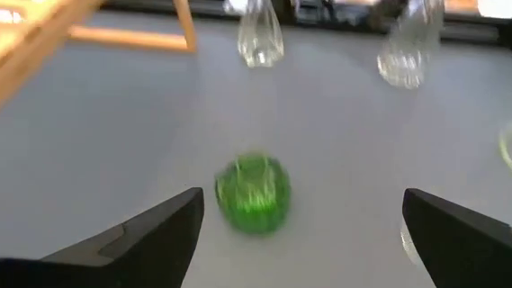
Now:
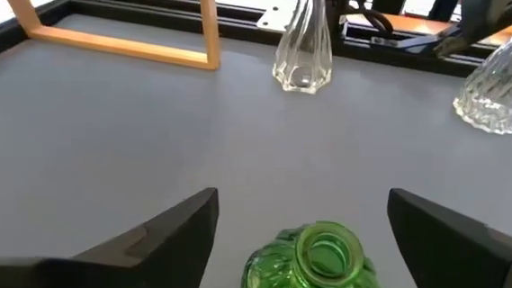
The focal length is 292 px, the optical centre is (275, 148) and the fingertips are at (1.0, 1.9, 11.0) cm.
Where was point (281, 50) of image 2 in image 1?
[242, 33]
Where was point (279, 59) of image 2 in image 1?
[241, 41]
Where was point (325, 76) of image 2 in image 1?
[279, 52]
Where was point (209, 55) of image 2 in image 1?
[187, 41]
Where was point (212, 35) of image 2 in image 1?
[188, 24]
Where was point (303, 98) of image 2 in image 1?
[263, 71]
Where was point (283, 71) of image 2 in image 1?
[246, 51]
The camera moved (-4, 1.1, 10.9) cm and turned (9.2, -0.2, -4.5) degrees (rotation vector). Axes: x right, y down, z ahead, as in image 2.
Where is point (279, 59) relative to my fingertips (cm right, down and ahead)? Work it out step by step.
Same point in image 1: (241, 41)
Lens distortion: small
Without the rotation = (241, 41) rotated by (-9.2, 0.2, 4.5) degrees = (250, 89)
Disparity in y = 89 - 59 = 30 px
Pixels from centre = 89 - 148 = -59 px
Depth = (focal length * move down - pixels from centre * move ahead) / disparity = (292 * 1.1 - (-59) * 10.9) / 30 = (321.2 - (-643.1)) / 30 = 964.3 / 30 = 32.1 cm
Right of the camera = (x - centre x) * depth / focal length = (279 - 275) * 32.1 / 292 = 0.4 cm
Down from the camera = (y - centre y) * depth / focal length = (59 - 148) * 32.1 / 292 = -9.8 cm
Offset = (right, down, depth) - fingertips = (0.4, -9.8, 32.1) - (1.0, 1.9, 11.0) = (-0.6, -11.7, 21.1) cm
Between the fingers? no
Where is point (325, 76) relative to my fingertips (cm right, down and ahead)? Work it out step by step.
Same point in image 1: (279, 52)
Lens distortion: small
Without the rotation = (279, 52) rotated by (-9.2, 0.2, 4.5) degrees = (285, 102)
Disparity in x = 285 - 325 = -40 px
Pixels from centre = 285 - 275 = 10 px
Depth = (focal length * move right - pixels from centre * move ahead) / disparity = (292 * (-4) - 10 * 10.9) / (-40) = (-1168 - 109) / (-40) = -1277 / (-40) = 31.9 cm
Right of the camera = (x - centre x) * depth / focal length = (325 - 275) * 31.9 / 292 = 5.5 cm
Down from the camera = (y - centre y) * depth / focal length = (76 - 148) * 31.9 / 292 = -7.9 cm
Offset = (right, down, depth) - fingertips = (5.5, -7.9, 31.9) - (1.0, 1.9, 11.0) = (4.5, -9.8, 20.9) cm
Between the fingers? no
